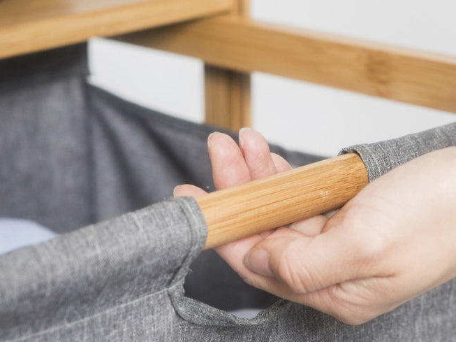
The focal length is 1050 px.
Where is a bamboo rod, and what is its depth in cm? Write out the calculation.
Location: (281, 198)
Opposite edges: (207, 223), (366, 170)
Size in the image = √((366 - 207)² + (223 - 170)²) = 168 px
True size ≈ 8.5 cm
Distance = focal length × true size / size in the image = 1050 × 8.5 / 168 = 53.1 cm
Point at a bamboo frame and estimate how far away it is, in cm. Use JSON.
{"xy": [339, 63], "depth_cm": 85.5}
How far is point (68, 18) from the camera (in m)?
0.769
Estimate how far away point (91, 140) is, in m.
1.056
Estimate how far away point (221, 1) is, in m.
0.915
